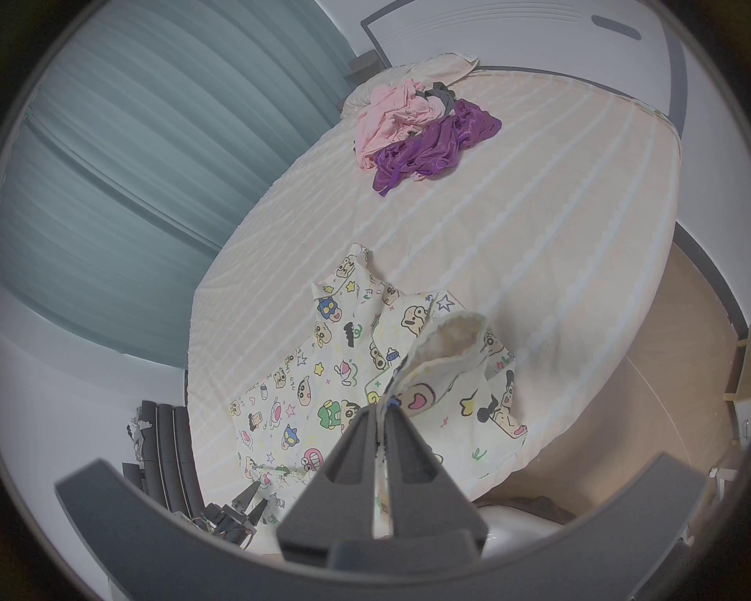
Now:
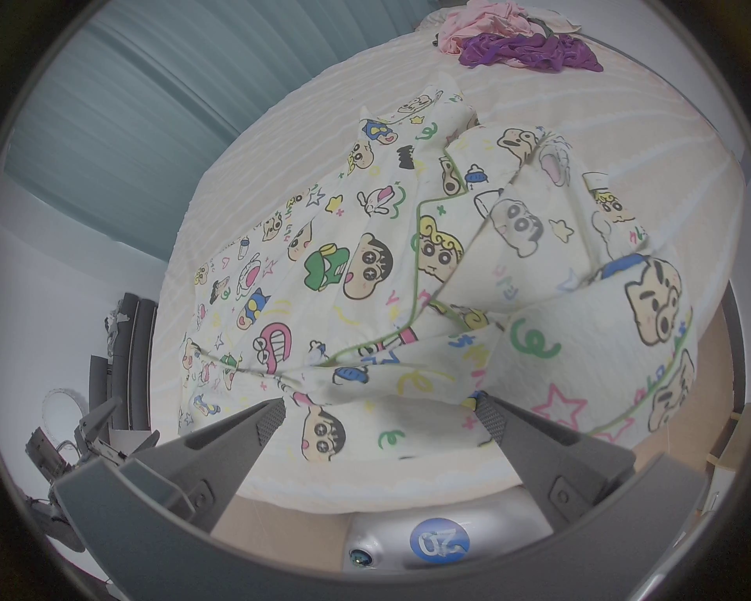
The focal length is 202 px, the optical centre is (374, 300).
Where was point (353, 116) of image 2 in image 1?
[307, 271]
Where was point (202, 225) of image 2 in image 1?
[214, 356]
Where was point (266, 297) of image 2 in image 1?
[293, 429]
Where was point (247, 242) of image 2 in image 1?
[265, 387]
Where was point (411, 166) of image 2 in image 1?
[355, 345]
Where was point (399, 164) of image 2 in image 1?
[347, 342]
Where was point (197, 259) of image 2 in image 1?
[222, 389]
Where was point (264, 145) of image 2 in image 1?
[245, 281]
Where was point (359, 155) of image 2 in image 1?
[322, 334]
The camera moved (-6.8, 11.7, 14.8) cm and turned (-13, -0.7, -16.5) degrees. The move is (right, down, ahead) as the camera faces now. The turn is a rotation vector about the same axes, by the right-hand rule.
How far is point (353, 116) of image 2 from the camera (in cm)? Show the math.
Same point in image 1: (307, 271)
Lens distortion: too large to triangulate
Depth ~ 28.9 cm
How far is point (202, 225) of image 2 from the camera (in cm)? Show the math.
Same point in image 1: (214, 356)
Lens distortion: too large to triangulate
Depth ~ 46.8 cm
